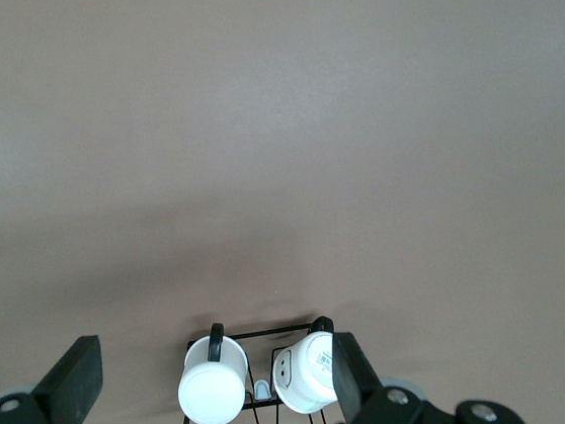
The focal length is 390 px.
In the wrist camera image, what side-to-side and up-down translation aligns the tool tip with the cup @ (213, 383)? Report lengths in mm. left 25 mm, down 214 mm
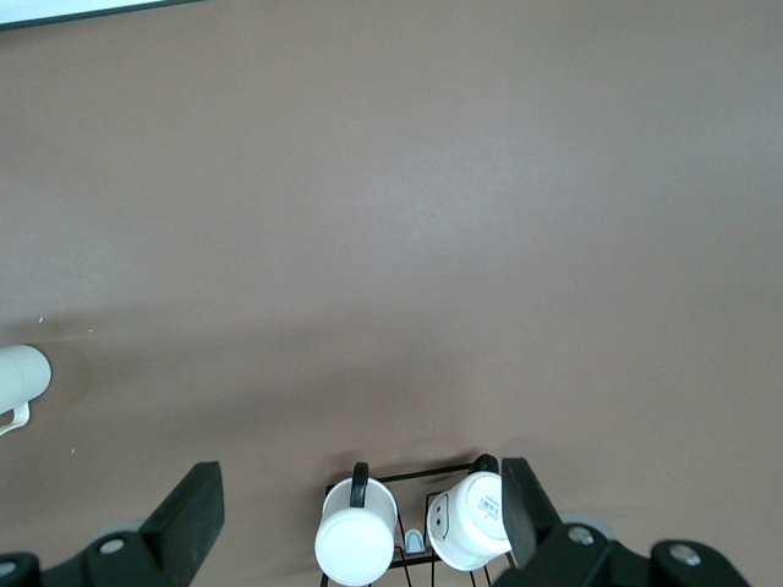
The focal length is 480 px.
In the wrist camera image, what side-to-side and up-down translation aligns the tool tip with the cup @ (355, 538)? Report lengths in mm. left 29 mm, down 242 mm
